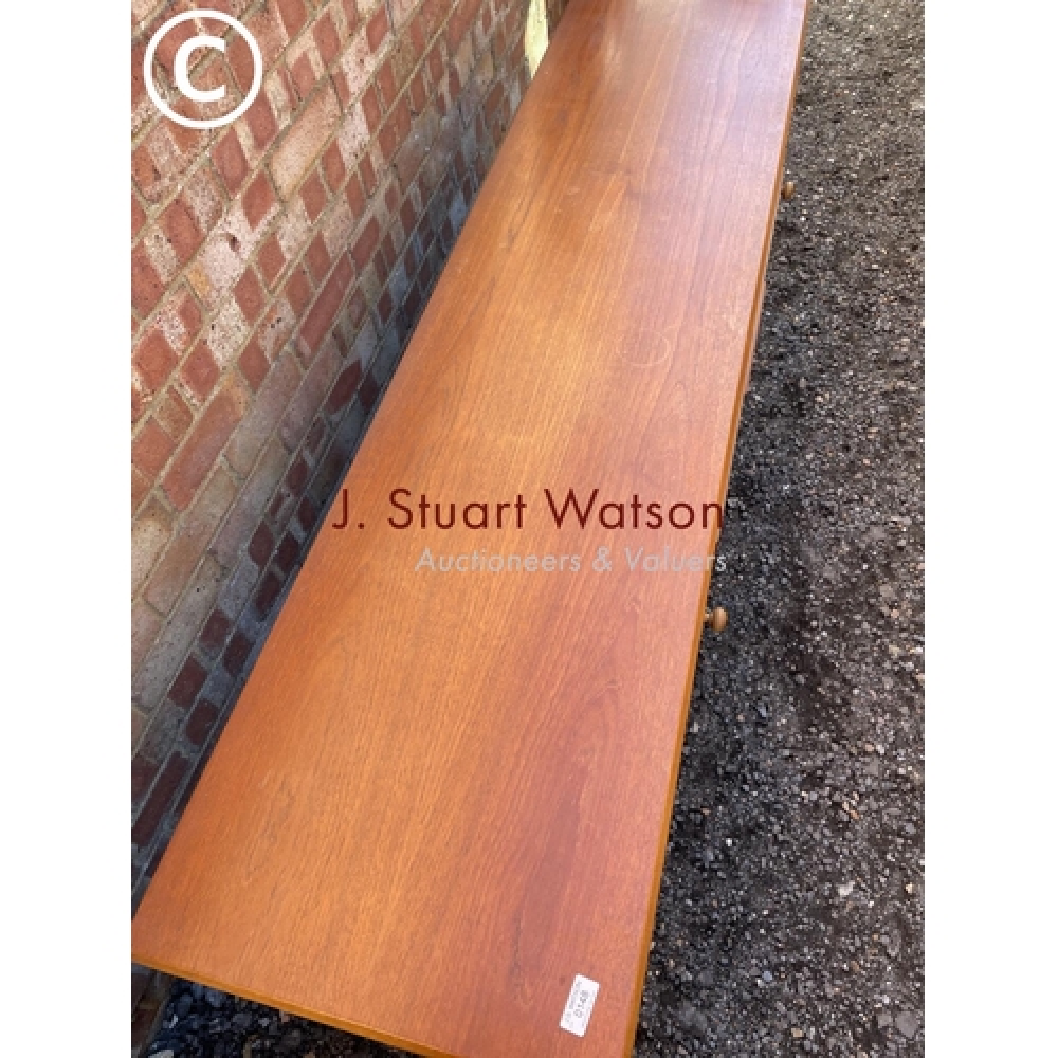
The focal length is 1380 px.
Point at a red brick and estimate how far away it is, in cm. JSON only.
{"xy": [202, 449], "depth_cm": 166.0}
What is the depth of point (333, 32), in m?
1.79
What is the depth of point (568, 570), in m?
1.60
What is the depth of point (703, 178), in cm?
196.8
